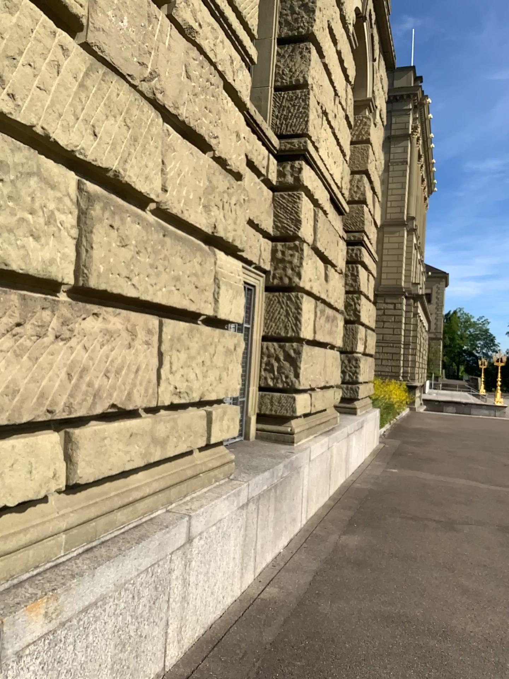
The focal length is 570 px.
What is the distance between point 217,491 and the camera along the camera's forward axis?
3.49 metres

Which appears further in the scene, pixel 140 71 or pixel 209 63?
pixel 209 63

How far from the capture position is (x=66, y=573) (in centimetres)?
205

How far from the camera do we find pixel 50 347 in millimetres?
2043

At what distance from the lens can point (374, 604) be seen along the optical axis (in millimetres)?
3713

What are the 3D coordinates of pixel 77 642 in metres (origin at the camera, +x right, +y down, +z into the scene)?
(-0.63, 1.11, 2.05)

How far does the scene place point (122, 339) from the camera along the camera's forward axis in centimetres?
251

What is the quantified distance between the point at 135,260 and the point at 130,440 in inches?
32.5

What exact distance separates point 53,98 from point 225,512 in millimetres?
2427

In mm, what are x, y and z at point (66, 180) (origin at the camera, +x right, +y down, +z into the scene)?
(-708, -574, 2156)

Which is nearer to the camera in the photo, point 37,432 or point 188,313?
point 37,432

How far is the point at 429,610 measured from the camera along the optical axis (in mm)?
3678

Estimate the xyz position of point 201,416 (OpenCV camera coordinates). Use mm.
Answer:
(-313, 508, 3434)

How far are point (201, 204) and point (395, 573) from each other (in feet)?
9.90

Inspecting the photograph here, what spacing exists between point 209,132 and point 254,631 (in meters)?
2.92

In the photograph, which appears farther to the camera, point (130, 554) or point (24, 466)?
point (130, 554)

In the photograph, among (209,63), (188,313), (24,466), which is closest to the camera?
(24,466)

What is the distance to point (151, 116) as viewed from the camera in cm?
275

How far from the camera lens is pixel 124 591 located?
2.37m

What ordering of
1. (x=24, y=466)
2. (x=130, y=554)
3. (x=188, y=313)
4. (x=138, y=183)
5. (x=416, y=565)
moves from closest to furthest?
1. (x=24, y=466)
2. (x=130, y=554)
3. (x=138, y=183)
4. (x=188, y=313)
5. (x=416, y=565)

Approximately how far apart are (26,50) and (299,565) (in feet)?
12.2

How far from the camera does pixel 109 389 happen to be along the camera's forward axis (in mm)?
2404

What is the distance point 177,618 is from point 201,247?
202 cm
